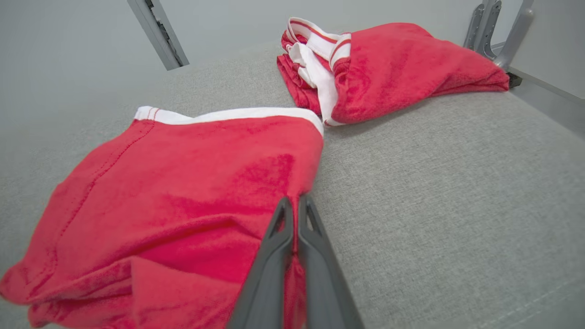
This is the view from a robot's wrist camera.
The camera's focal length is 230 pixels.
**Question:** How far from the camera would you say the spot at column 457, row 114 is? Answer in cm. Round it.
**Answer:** 18

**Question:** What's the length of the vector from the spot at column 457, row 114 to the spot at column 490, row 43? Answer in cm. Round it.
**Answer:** 97

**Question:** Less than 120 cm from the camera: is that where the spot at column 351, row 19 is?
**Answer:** Yes

